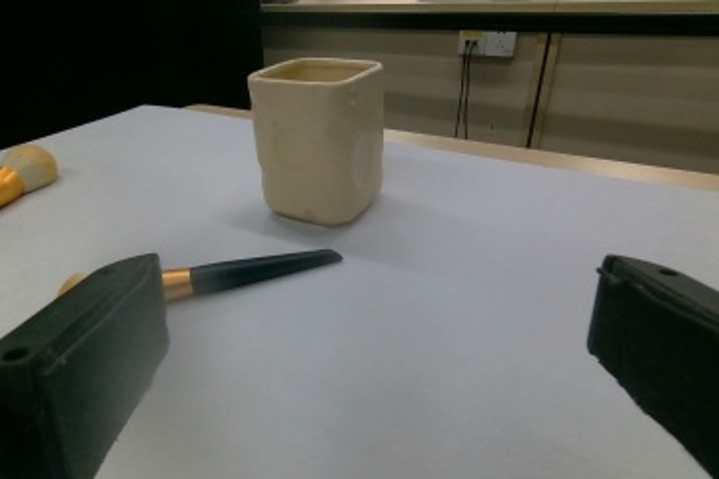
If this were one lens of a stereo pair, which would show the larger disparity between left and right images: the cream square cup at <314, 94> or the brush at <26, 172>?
the cream square cup
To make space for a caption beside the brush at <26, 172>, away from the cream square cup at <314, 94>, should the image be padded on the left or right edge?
left
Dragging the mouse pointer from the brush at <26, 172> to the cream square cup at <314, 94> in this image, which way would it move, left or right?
right
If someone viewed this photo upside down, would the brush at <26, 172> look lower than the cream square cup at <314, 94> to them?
no
